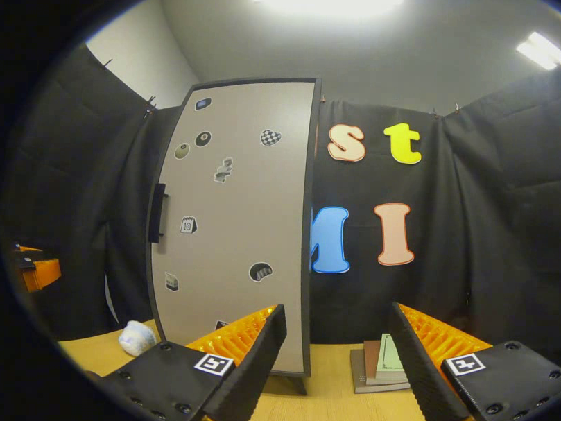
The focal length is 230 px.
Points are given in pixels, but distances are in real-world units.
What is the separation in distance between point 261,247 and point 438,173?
2.726ft

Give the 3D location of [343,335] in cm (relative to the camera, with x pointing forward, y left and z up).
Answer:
(85.4, -25.8, -67.4)

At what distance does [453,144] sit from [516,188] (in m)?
0.413

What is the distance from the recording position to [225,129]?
0.490 metres

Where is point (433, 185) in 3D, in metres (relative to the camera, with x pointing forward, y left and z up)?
(0.798, -0.672, 0.133)

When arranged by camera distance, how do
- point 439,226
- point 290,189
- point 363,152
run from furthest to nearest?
point 363,152 > point 439,226 > point 290,189

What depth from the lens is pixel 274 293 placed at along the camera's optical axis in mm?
407

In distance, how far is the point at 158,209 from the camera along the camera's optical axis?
1.460 ft

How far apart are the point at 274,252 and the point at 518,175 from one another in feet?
2.488

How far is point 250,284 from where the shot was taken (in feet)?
1.377

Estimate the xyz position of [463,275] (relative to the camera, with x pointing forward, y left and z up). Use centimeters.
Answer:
(54.4, -63.0, -27.2)

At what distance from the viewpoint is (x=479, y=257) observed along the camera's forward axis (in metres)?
0.479

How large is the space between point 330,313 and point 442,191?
80.4 cm

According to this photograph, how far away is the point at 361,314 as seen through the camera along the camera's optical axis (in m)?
0.846

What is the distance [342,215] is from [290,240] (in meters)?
0.553

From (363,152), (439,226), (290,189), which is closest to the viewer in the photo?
(290,189)

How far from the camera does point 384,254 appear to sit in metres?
0.845

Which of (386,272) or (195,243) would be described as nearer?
(195,243)

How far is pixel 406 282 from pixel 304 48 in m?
2.512

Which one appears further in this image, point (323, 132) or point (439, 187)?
point (323, 132)

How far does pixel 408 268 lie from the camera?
31.64 inches

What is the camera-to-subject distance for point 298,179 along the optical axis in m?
0.436

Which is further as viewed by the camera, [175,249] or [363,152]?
[363,152]
